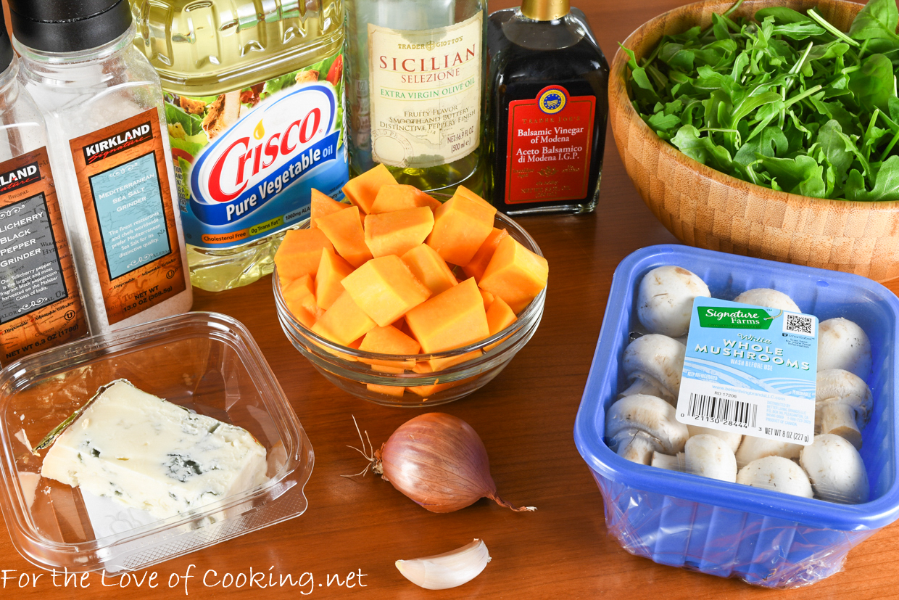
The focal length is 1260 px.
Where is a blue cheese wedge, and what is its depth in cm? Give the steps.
Position in the image: (154, 453)
Opposite edges: (55, 441), (265, 468)
Span in the image = sqrt((265 - 55)^2 + (468 - 441)^2) = 212 px
Physical span: about 8.6 cm
Distance from the camera = focal length * physical span / span in the image = 1260 * 8.6 / 212 = 51.1 cm
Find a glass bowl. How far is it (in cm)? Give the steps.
Position in the image: (412, 379)
Opposite edges: (315, 366), (533, 334)
Span in the image = sqrt((533 - 315)^2 + (366 - 334)^2) = 220 px
Physical span: about 9.5 cm
Distance from the camera = focal length * physical span / span in the image = 1260 * 9.5 / 220 = 54.4 cm
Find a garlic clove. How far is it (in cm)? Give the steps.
Position in the image: (446, 566)
Opposite edges: (403, 576), (489, 557)
Span in the image = sqrt((489 - 403)^2 + (576 - 557)^2) = 88 px
Physical span: about 3.5 cm
Distance from the camera = focal length * physical span / span in the image = 1260 * 3.5 / 88 = 50.1 cm
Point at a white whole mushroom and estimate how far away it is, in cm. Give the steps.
Position in the image: (644, 428)
Opposite edges: (606, 420), (688, 436)
Span in the image = sqrt((688 - 606)^2 + (436 - 420)^2) = 84 px
Physical span: about 3.2 cm
Distance from the camera = focal length * physical span / span in the image = 1260 * 3.2 / 84 = 48.0 cm
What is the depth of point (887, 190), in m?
0.552
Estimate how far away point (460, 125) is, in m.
0.619
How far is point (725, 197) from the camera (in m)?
0.558
